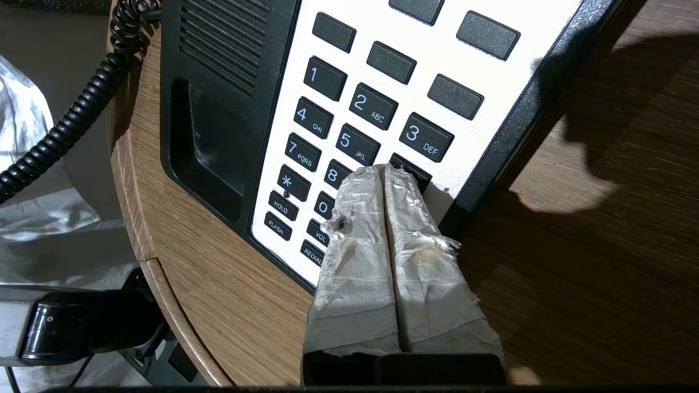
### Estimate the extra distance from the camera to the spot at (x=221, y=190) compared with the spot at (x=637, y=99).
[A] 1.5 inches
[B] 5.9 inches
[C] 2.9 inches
[C] 2.9 inches

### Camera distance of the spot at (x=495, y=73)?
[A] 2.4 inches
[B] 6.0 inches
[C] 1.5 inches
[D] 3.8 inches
[D] 3.8 inches

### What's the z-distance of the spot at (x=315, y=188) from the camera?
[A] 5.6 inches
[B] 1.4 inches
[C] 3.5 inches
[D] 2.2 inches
[A] 5.6 inches

